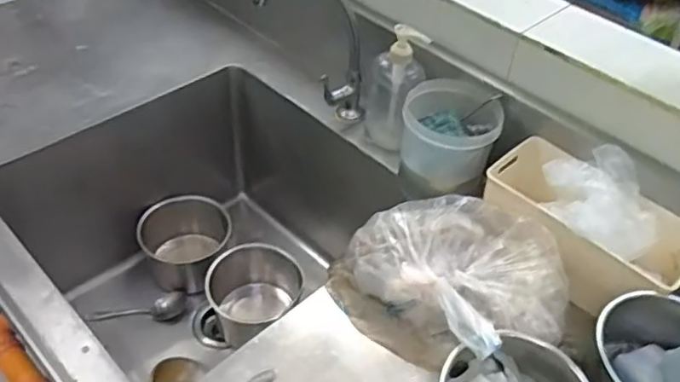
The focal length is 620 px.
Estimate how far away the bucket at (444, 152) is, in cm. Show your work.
Edge pixels: (445, 78), (445, 193)
Real size ~ 17.9 cm
Apparent size = 193 - 78 = 115 px
Depth = focal length * real size / apparent size = 620 * 17.9 / 115 = 96.5 cm
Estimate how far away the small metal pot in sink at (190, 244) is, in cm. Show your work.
Edge pixels: (187, 194), (188, 294)
Real size ~ 21.1 cm
Apparent size = sqrt((188 - 187)**2 + (294 - 194)**2) = 100 px
Depth = focal length * real size / apparent size = 620 * 21.1 / 100 = 130.8 cm
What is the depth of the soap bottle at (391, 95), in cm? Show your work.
Edge pixels: (415, 29), (372, 141)
Real size ~ 20.2 cm
Apparent size = sqrt((415 - 372)**2 + (141 - 29)**2) = 120 px
Depth = focal length * real size / apparent size = 620 * 20.2 / 120 = 104.4 cm
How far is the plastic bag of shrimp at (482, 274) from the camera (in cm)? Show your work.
Edge pixels: (326, 286), (568, 286)
Real size ~ 31.0 cm
Apparent size = 568 - 326 = 242 px
Depth = focal length * real size / apparent size = 620 * 31.0 / 242 = 79.4 cm
